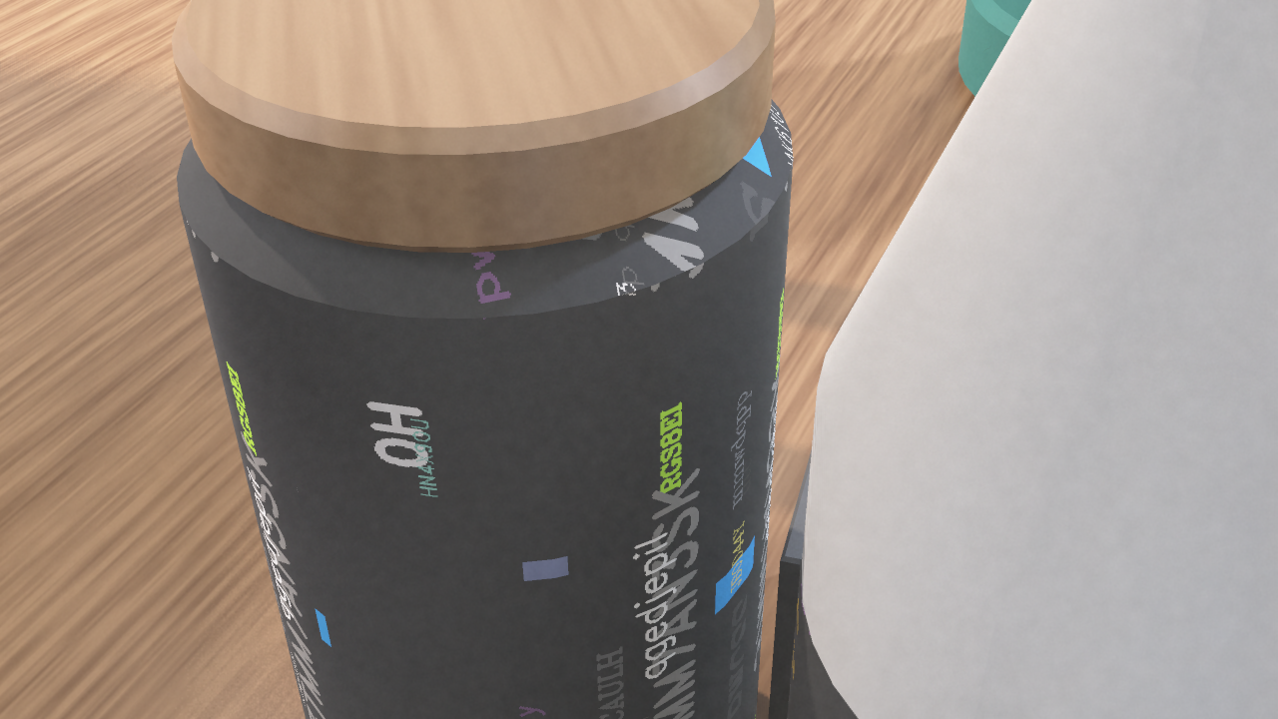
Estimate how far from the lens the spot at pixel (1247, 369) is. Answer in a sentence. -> In this image, the depth of the spot at pixel (1247, 369) is roughly 9.2 cm.
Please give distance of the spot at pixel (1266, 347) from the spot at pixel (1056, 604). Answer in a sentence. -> Measured in 3D, the distance from the spot at pixel (1266, 347) to the spot at pixel (1056, 604) is 2.4 cm.
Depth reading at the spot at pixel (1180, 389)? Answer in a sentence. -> The spot at pixel (1180, 389) sits 9.4 cm from the camera.
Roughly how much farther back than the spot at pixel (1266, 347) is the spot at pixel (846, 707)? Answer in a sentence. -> Compared with the spot at pixel (1266, 347), the spot at pixel (846, 707) is farther from the lens by 3.5 cm.
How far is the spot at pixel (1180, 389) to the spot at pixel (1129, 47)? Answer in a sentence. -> The estimated distance from the spot at pixel (1129, 47) to the spot at pixel (1180, 389) is 2.3 cm.
